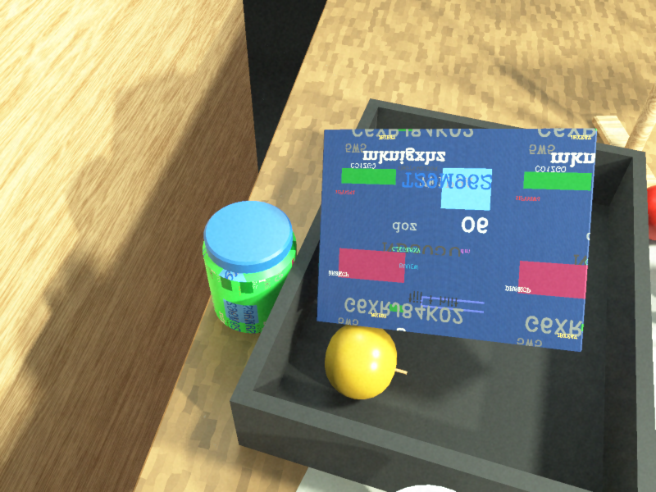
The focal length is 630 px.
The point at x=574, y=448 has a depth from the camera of 52 centimeters.
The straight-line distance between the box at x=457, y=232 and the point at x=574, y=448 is 21 centimeters.
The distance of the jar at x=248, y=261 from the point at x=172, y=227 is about 68 centimeters.
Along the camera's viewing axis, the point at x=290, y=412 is 46 centimeters out.
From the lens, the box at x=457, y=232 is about 48 centimeters away.
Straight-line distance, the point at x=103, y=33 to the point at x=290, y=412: 59 centimeters.
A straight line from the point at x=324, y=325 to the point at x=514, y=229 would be 21 centimeters long.
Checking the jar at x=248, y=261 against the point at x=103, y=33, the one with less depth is the jar at x=248, y=261.
